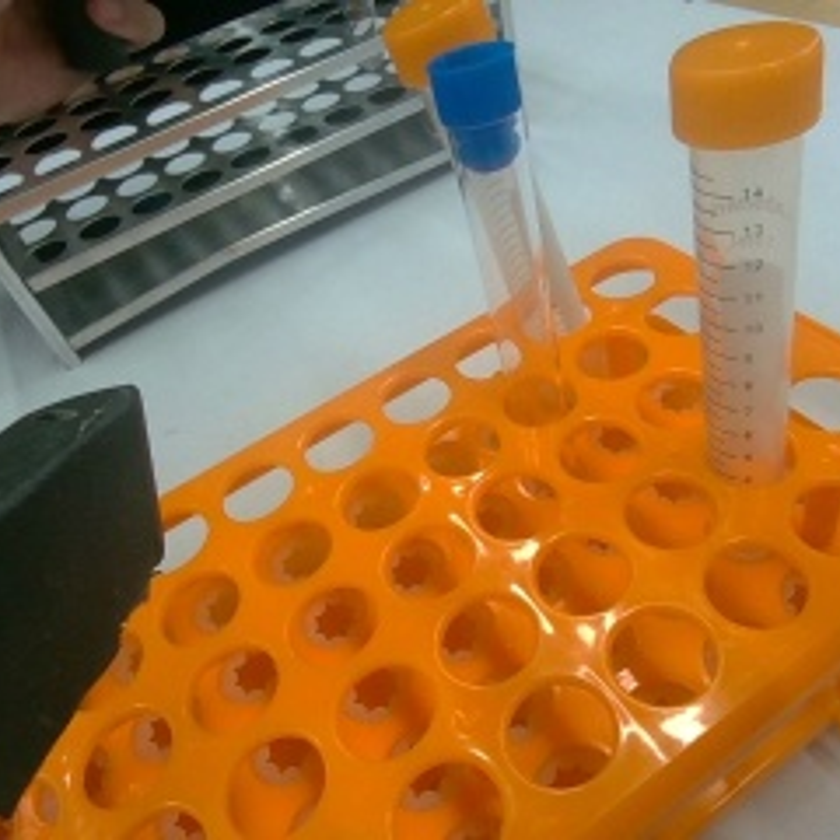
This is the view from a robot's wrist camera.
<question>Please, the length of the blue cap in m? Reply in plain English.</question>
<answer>Roughly 0.02 m at its longest.</answer>
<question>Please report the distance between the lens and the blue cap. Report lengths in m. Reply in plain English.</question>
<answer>Close to 0.13 m.</answer>
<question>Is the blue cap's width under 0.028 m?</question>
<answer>Yes</answer>
